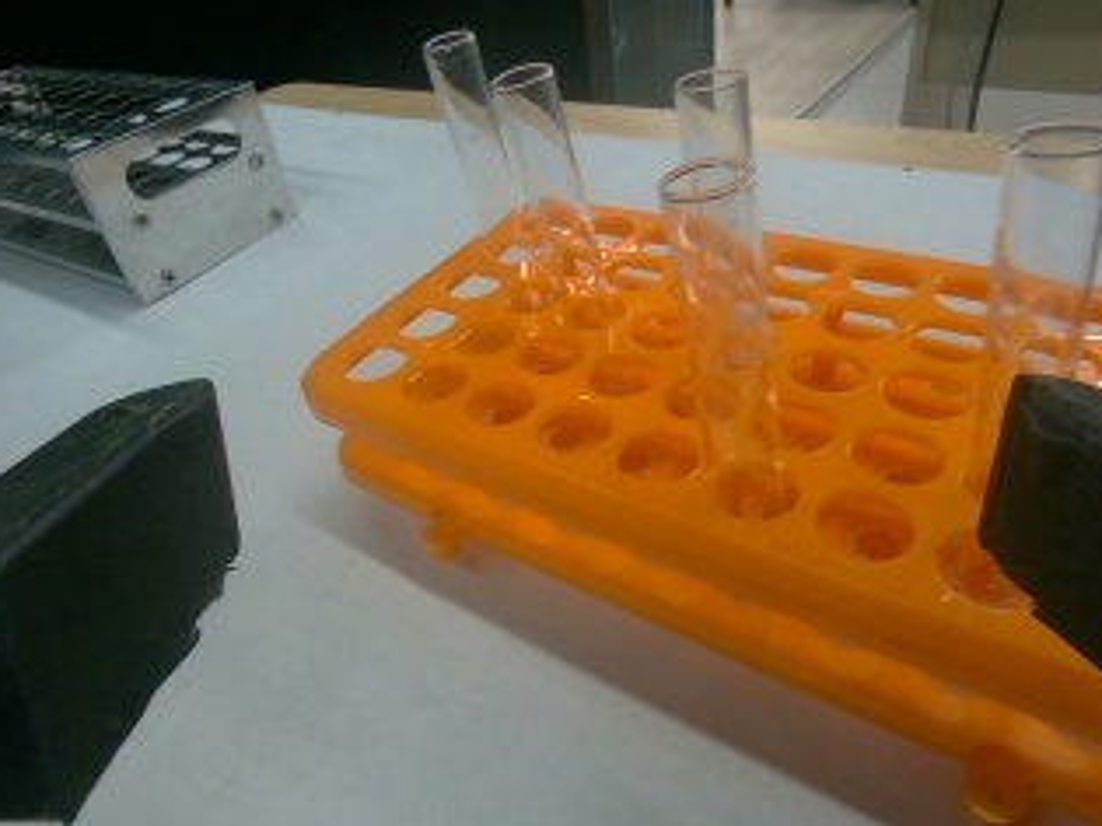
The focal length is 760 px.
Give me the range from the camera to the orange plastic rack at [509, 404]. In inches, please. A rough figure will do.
Approx. 8 inches.

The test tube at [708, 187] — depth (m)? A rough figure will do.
Approx. 0.12 meters.

